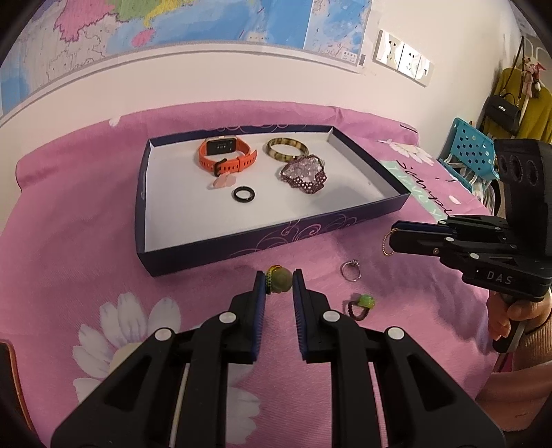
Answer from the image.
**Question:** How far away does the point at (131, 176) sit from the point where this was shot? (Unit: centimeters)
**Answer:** Around 21.9cm

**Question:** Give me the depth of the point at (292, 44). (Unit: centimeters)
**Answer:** Around 27.9cm

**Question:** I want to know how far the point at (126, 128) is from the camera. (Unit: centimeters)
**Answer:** Around 25.7cm

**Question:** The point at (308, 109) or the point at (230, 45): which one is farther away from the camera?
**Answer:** The point at (308, 109)

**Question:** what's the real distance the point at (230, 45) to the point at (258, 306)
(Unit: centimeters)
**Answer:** Around 37.1cm

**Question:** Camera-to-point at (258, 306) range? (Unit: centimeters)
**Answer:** Around 9.1cm

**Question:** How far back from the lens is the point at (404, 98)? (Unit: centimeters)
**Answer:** Around 44.5cm

